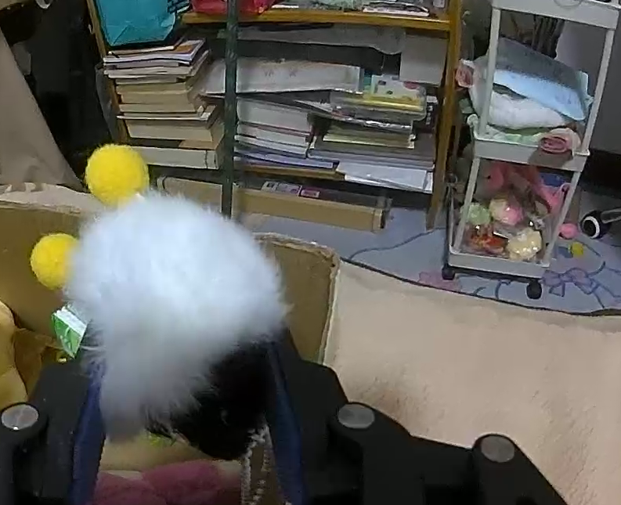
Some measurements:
Is the spot at [542, 356] further away from the camera than the spot at [307, 30]?
[A] No
[B] Yes

A

From where this photo was taken, how far away is the spot at [82, 5]?
[A] 86.9 centimeters
[B] 19.4 centimeters
[C] 9.2 centimeters
[D] 41.1 centimeters

A

What's the camera depth reading for the spot at [518, 99]?
[A] 124.6 centimeters
[B] 66.1 centimeters

B

